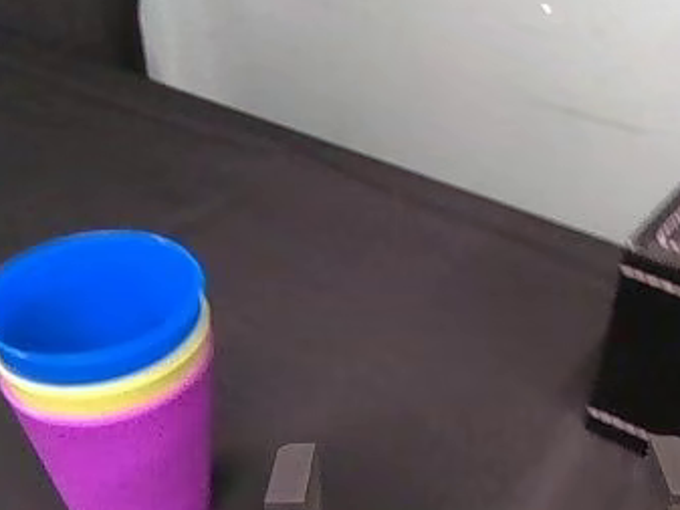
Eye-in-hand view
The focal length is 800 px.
Looking at this photo, what's the depth of the spot at <172, 408> (centimeters)? No need to be exact. Answer in JSON.

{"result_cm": 24}

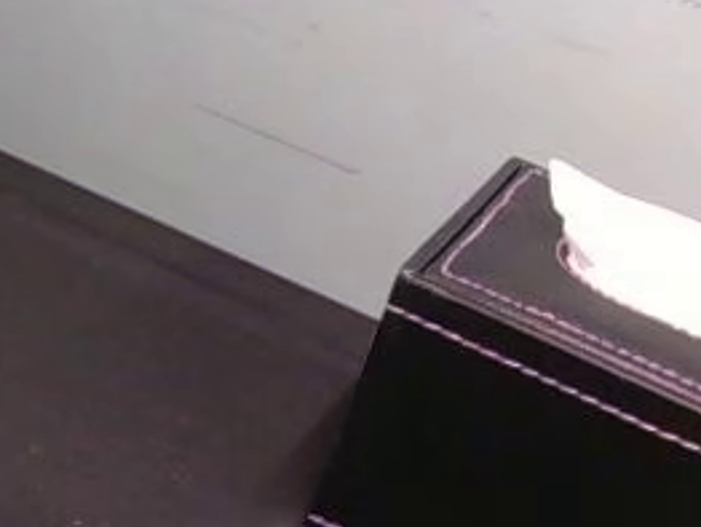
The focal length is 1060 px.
Looking at this photo, what's the depth of the spot at <394, 94> (centimeters)? No need to be exact. Answer in JSON.

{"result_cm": 68}

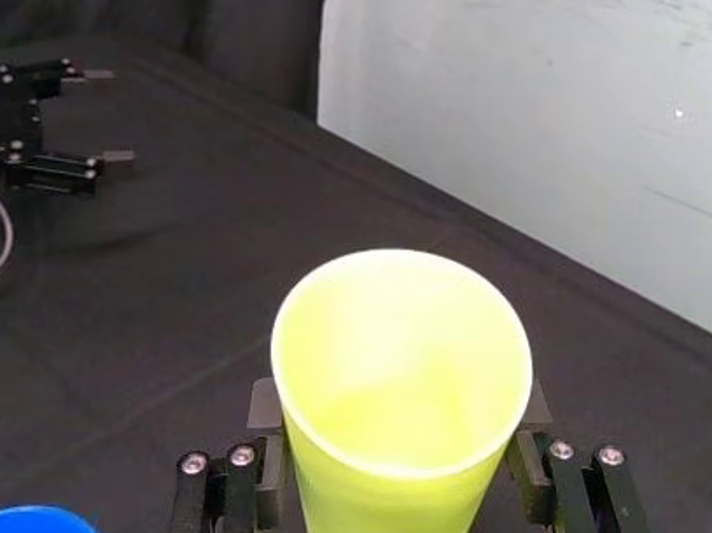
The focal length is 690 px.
Looking at this photo, what's the depth of the spot at <156, 444> (centimeters)? No need to be exact. Answer in JSON.

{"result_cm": 36}

